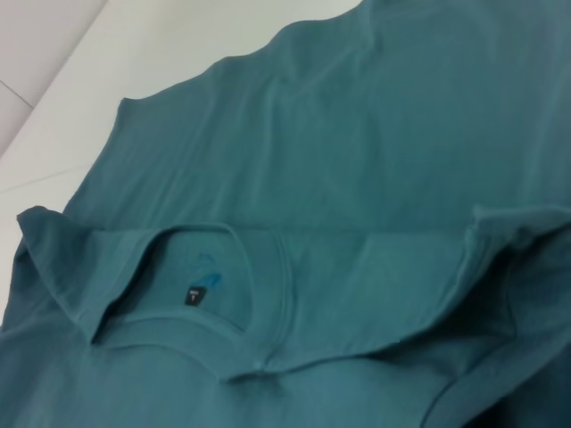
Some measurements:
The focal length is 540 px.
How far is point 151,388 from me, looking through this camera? It's 341 mm away.
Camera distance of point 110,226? It's 521 mm away.
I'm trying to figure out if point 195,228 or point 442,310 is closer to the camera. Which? Looks like point 442,310.
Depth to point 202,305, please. Around 370 mm.
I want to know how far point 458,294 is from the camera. Approximately 256 mm.
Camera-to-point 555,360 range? Close to 226 mm.
